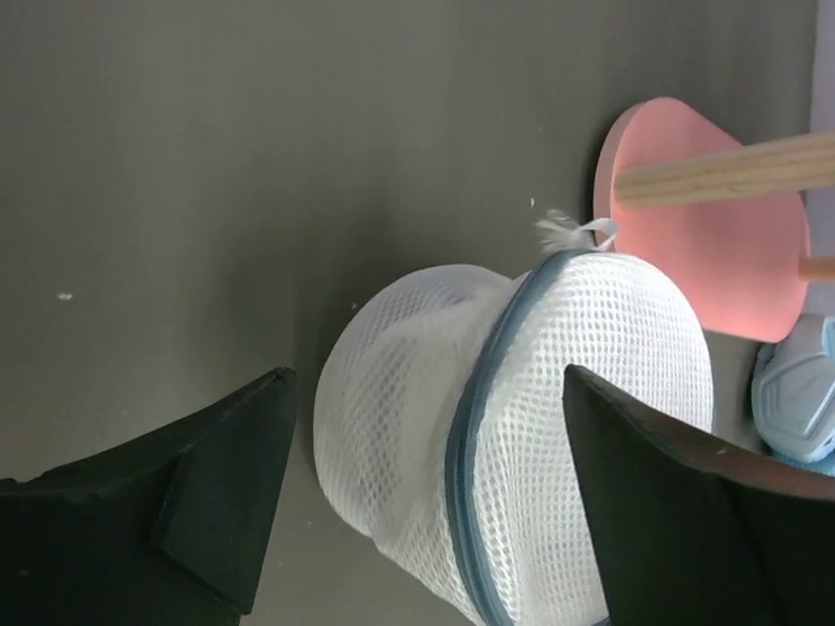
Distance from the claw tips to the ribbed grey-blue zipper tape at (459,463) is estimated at 3.4 cm.
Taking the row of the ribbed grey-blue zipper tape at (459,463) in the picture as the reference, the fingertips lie above it.
